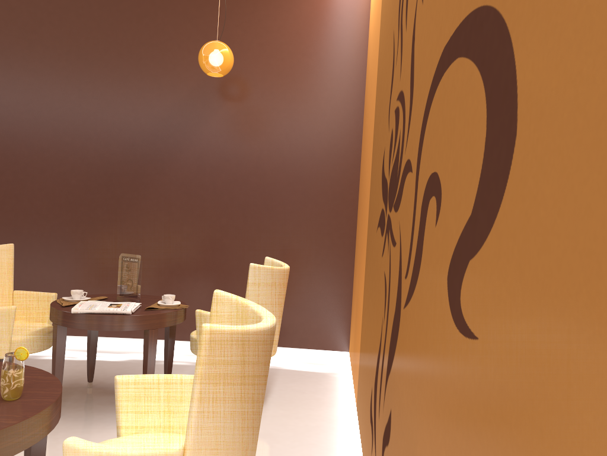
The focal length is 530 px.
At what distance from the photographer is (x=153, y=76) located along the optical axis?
16.3 feet

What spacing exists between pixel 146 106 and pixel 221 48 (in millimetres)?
1095

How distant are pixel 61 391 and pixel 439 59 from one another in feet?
5.25

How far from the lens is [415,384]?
132 cm

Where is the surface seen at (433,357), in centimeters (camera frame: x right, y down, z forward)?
(28, 28, 113)

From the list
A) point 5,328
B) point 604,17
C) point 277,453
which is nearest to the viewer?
point 604,17

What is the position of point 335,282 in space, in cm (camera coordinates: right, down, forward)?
(31, 52, 499)

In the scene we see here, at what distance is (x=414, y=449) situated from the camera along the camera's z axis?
1.29 meters

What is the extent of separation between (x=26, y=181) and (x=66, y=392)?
216cm

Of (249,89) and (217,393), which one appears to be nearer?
(217,393)

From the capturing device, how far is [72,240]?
16.2 ft

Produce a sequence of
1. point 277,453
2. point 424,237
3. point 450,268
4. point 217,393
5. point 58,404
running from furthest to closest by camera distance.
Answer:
point 277,453, point 58,404, point 217,393, point 424,237, point 450,268

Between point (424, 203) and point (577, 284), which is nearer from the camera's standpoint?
point (577, 284)

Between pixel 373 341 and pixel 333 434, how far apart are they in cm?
105

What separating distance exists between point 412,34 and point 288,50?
3379 millimetres

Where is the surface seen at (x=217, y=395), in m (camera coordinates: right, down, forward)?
(-0.24, 0.46, 1.45)

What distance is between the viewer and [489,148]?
0.81 metres

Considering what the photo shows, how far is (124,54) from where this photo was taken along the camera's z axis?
4.96 metres

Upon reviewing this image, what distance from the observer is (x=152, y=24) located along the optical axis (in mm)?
4976

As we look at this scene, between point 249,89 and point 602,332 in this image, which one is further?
point 249,89

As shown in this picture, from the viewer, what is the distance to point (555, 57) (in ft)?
1.91

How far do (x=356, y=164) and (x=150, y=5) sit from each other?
2454 mm

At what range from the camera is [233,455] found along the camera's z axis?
1.55m
